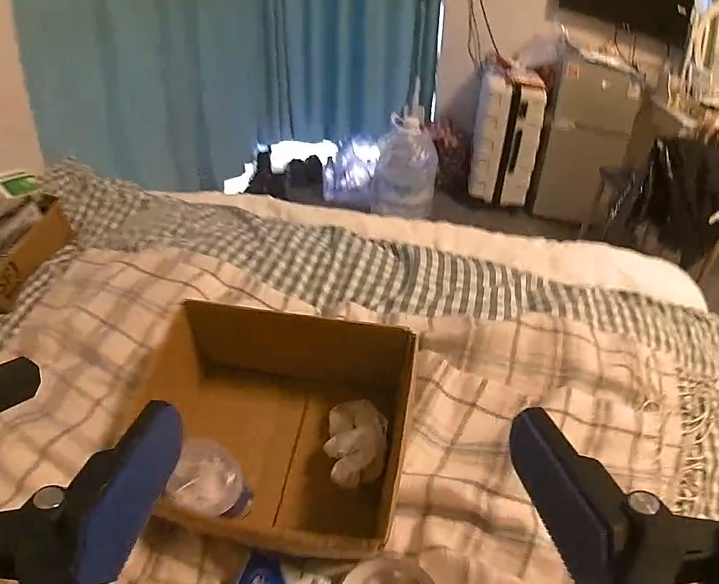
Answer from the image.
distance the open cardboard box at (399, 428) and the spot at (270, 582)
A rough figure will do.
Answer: 17cm
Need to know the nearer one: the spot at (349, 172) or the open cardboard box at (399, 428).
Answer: The open cardboard box at (399, 428)
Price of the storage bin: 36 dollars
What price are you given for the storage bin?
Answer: 36 dollars
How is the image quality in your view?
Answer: The picture is somewhat soft and grainy, with bright light showing below the curtain.
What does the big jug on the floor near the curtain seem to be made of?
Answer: Clear plastic
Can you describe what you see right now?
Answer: An open box holding a clear round container and a crumpled pale item sits on a bed with checked covers, with blue curtains, a large water jug, a white suitcase and a small fridge behind it.
